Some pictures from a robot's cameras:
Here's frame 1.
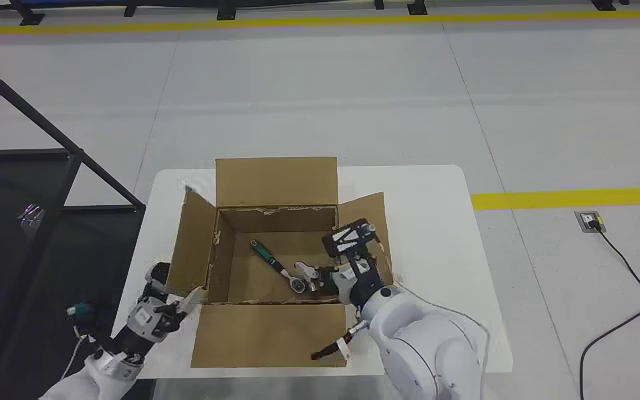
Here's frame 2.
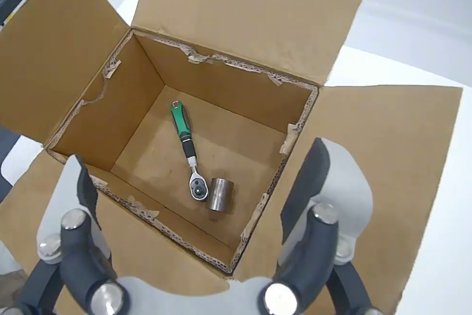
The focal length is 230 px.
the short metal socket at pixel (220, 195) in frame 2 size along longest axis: 2.1 in
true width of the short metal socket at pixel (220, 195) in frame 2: 1.5 in
